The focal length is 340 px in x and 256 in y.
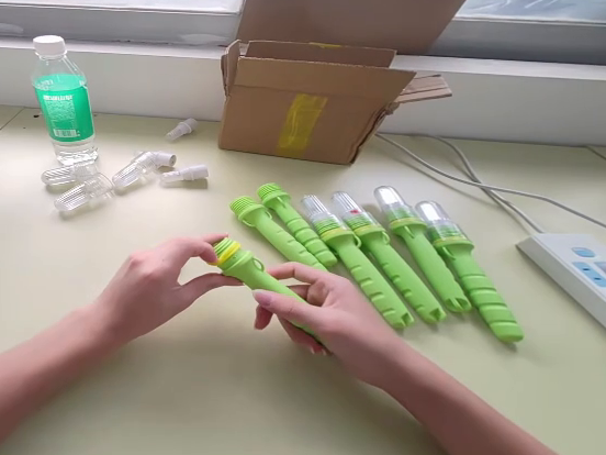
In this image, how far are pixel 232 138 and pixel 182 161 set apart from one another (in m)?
0.089

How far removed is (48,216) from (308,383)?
34.0 centimetres

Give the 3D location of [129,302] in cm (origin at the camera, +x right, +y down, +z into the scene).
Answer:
(-12.5, 7.7, 25.3)

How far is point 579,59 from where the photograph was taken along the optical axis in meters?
0.734

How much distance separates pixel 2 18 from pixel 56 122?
0.331 metres

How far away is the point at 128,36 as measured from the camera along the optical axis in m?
0.445

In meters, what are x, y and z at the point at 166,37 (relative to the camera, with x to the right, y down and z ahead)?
(-0.201, -0.410, 0.467)

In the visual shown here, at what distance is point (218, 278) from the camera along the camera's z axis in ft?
1.005

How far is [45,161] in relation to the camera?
404mm

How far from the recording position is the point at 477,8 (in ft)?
2.392

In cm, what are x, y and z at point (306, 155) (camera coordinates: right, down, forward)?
(0.8, -14.0, 54.2)

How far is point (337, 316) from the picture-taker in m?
0.307

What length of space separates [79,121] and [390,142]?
0.505 meters

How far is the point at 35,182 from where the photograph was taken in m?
0.374

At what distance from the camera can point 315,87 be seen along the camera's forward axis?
444mm

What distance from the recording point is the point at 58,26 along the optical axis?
0.394 meters

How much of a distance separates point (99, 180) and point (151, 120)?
27.2cm
